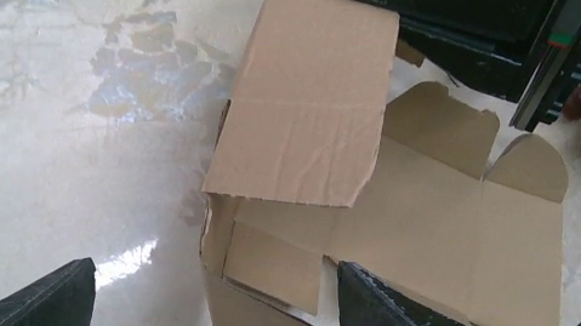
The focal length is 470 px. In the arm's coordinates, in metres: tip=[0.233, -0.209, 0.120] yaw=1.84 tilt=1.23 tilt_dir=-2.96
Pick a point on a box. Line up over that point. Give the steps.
Box: pixel (320, 182)
Going straight down, the gripper lands at: (170, 317)
Error right in the image: about 0.032 m
Error up in the image: about 0.029 m
Image right, in the arm's axes = (cos(yaw), sin(yaw)) = (cos(1.84), sin(1.84)) = (-0.266, 0.964)
Image up, in the arm's axes = (-sin(yaw), cos(yaw)) = (-0.964, -0.266)
Move = error right * image right + error up * image up = 0.032 * (-0.266, 0.964) + 0.029 * (-0.964, -0.266) = (-0.036, 0.023) m
New position = tip + move = (0.233, -0.209) + (-0.036, 0.023) = (0.197, -0.186) m
Length of the move = sqrt((-0.036)^2 + 0.023^2) = 0.043 m
Lined up to begin with (within 0.02 m)? 0.043 >= 0.02, so no
